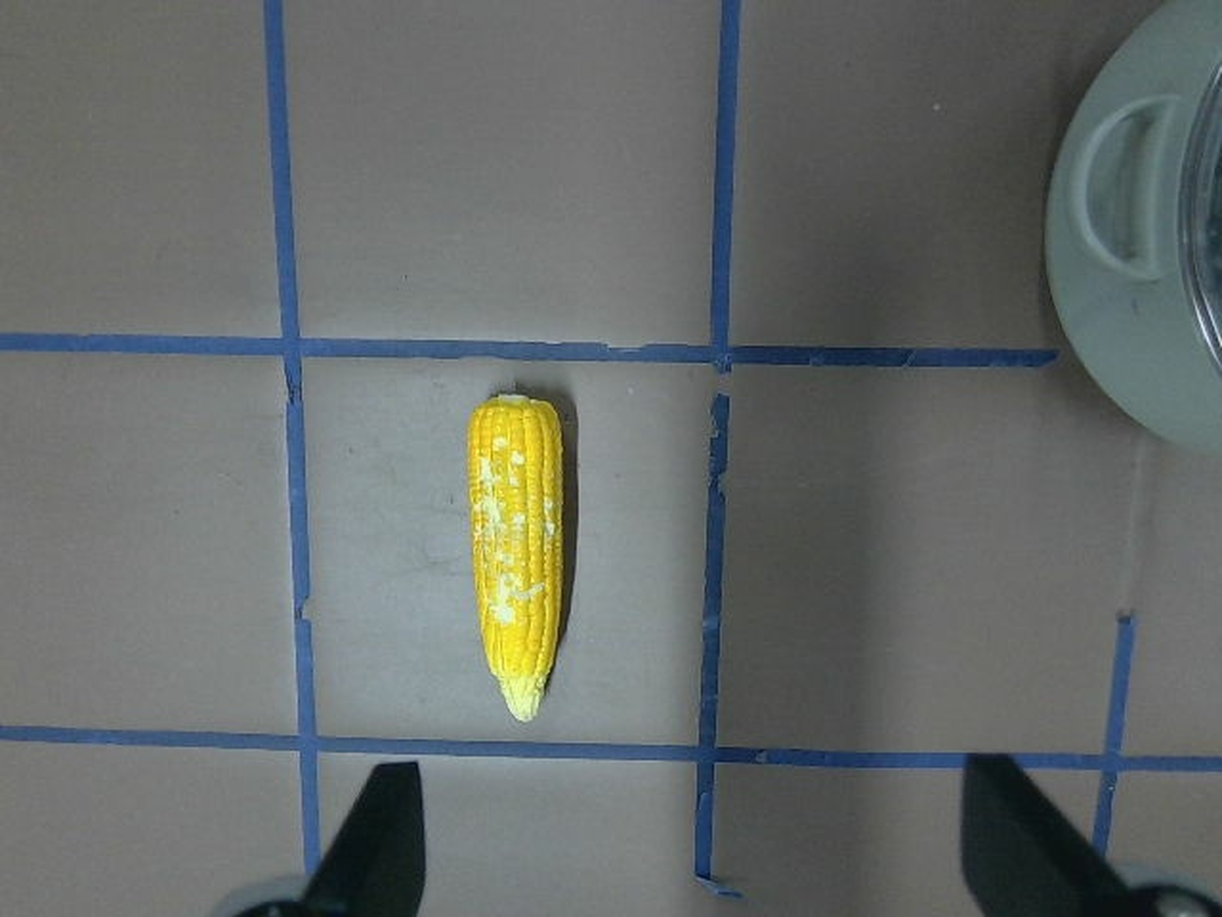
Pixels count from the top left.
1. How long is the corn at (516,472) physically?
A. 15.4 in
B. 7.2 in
B. 7.2 in
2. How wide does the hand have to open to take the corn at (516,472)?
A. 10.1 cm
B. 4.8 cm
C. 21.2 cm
B. 4.8 cm
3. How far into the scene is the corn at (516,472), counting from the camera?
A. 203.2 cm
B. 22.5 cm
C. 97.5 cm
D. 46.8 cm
D. 46.8 cm
